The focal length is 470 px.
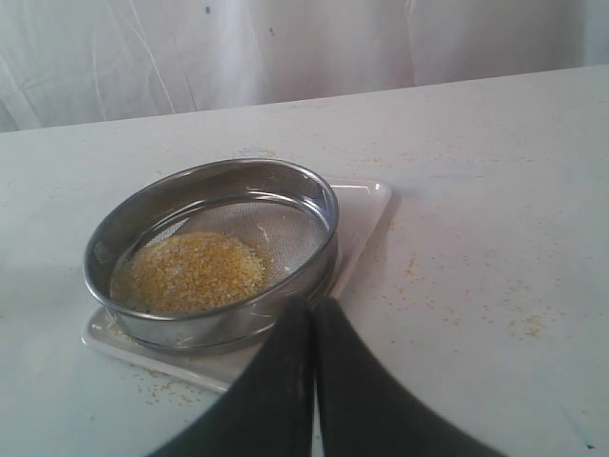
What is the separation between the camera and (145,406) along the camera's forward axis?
1.034 ft

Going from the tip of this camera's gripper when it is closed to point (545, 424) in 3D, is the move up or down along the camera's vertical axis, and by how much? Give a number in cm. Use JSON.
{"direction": "down", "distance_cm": 8.3}

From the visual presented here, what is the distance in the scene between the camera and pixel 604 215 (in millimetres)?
384

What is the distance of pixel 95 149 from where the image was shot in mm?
726

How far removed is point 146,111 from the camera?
89.3cm

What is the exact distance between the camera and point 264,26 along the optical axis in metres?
0.750

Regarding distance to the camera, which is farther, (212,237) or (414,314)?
(212,237)

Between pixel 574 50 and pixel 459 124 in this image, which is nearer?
pixel 459 124

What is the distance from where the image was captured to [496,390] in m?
0.278

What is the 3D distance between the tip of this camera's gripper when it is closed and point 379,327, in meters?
0.223

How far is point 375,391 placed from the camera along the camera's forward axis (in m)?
0.074

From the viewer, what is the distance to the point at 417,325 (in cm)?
32.7

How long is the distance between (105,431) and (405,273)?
0.779ft

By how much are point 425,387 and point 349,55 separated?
57.5 centimetres

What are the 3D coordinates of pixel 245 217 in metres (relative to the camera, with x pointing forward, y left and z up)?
(0.468, 0.058, -0.009)

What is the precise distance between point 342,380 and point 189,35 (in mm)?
808

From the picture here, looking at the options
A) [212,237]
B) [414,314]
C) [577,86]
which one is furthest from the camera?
[577,86]

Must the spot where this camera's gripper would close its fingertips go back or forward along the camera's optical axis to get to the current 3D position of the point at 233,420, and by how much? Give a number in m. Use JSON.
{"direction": "back", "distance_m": 0.052}

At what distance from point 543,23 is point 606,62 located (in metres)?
0.113

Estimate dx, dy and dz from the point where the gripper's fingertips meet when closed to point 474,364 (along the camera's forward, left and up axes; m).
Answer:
(0.174, -0.105, -0.063)

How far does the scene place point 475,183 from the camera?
1.497 ft

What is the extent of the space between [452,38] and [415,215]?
1.294ft

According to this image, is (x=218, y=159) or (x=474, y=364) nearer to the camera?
(x=474, y=364)

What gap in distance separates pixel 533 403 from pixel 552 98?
42.6cm

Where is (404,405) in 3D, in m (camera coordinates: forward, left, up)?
(0.070, -0.015, -0.029)

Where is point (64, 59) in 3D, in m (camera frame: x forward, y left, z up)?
(0.869, 0.439, 0.274)

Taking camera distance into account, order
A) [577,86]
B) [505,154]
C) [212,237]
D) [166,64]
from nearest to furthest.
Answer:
[212,237]
[505,154]
[577,86]
[166,64]
